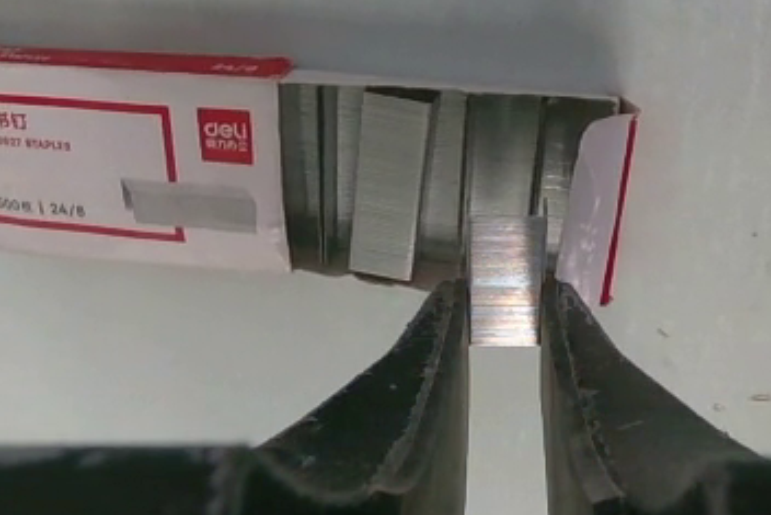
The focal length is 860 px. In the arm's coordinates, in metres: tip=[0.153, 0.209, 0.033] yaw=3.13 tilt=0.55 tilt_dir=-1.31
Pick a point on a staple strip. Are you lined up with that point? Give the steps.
Staple strip: at (504, 261)
Going straight down, the gripper lands at: (507, 305)
Error right in the picture ≈ 0.001 m
Error up in the picture ≈ 0.010 m
Picture right, in the arm's axes = (cos(yaw), sin(yaw)) = (cos(3.13), sin(3.13)) = (-1.000, 0.012)
Picture up, in the arm's axes = (-sin(yaw), cos(yaw)) = (-0.012, -1.000)
Move = error right * picture right + error up * picture up = 0.001 * (-1.000, 0.012) + 0.010 * (-0.012, -1.000) = (-0.001, -0.010) m
New position = tip + move = (0.153, 0.209) + (-0.001, -0.010) = (0.152, 0.199) m
Length of the move = sqrt((-0.001)^2 + (-0.010)^2) = 0.010 m
Lined up (within 0.02 m)? 0.010 < 0.02, so yes
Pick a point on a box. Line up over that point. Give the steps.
Box: at (110, 176)
Going straight down, the gripper lands at: (507, 305)
Error right in the picture ≈ -0.072 m
Error up in the picture ≈ 0.020 m
Picture right, in the arm's axes = (cos(yaw), sin(yaw)) = (cos(3.13), sin(3.13)) = (-1.000, 0.012)
Picture up, in the arm's axes = (-sin(yaw), cos(yaw)) = (-0.012, -1.000)
Move = error right * picture right + error up * picture up = -0.072 * (-1.000, 0.012) + 0.020 * (-0.012, -1.000) = (0.072, -0.021) m
New position = tip + move = (0.153, 0.209) + (0.072, -0.021) = (0.225, 0.188) m
Length of the move = sqrt(0.072^2 + (-0.021)^2) = 0.075 m
Lined up already (within 0.02 m)? 0.075 >= 0.02, so no
